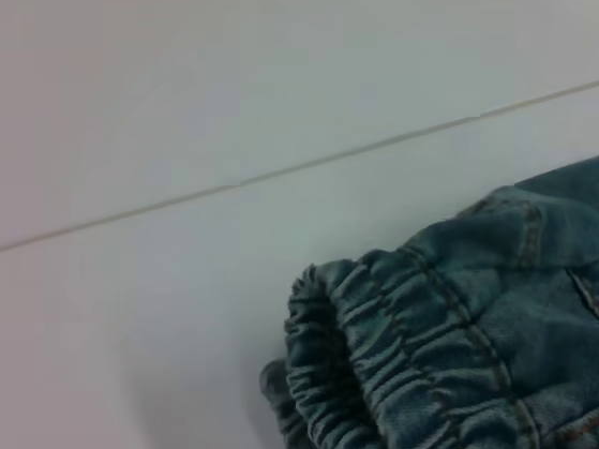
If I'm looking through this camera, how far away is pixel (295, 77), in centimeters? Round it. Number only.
38
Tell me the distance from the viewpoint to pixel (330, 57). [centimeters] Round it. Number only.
40
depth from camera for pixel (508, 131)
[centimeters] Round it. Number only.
35
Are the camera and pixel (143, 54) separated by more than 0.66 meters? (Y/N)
N.
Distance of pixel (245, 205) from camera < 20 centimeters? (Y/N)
N.
